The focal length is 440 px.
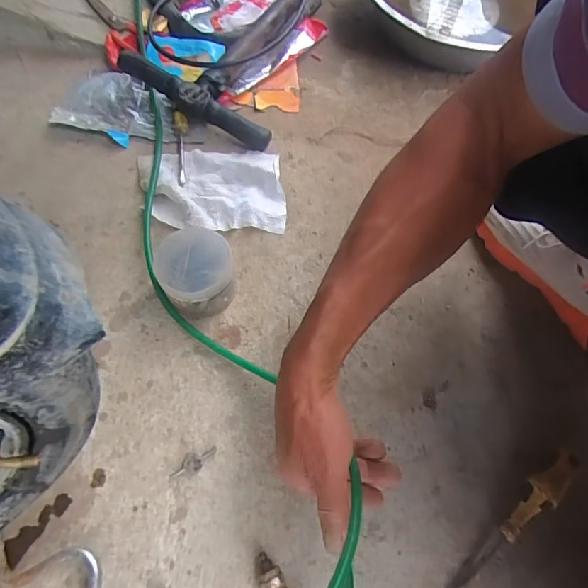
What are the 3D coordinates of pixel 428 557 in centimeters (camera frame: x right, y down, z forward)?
(12.7, 24.8, 42.5)

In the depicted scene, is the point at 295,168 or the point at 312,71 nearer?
the point at 295,168

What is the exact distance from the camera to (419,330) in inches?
20.76

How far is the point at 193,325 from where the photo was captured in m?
0.502

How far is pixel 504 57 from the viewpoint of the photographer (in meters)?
0.300

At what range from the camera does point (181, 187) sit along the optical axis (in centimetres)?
58.7

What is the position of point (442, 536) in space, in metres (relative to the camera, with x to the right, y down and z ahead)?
(0.143, 0.233, 0.434)

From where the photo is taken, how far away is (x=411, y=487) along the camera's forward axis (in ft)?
1.476

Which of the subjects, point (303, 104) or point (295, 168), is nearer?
point (295, 168)

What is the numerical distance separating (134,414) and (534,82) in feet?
1.484

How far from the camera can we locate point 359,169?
618 millimetres

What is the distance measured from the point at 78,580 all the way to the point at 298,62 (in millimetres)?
762

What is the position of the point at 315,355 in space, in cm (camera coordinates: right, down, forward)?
(1.6, 4.6, 33.3)

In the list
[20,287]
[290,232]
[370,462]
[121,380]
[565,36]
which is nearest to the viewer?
[20,287]

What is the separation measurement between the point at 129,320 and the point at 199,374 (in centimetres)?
10.7

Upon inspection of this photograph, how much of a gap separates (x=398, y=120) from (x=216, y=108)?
285mm

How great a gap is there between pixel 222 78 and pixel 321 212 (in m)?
0.258

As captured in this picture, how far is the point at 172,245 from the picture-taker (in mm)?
473

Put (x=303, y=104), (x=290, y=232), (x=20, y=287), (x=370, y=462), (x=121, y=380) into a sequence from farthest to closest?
(x=303, y=104)
(x=290, y=232)
(x=121, y=380)
(x=370, y=462)
(x=20, y=287)

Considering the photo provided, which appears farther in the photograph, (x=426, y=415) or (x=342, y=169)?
(x=342, y=169)

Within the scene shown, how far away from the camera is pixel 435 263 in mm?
362

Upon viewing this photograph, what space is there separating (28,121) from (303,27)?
19.37 inches

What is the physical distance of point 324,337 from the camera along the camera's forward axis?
0.333 meters
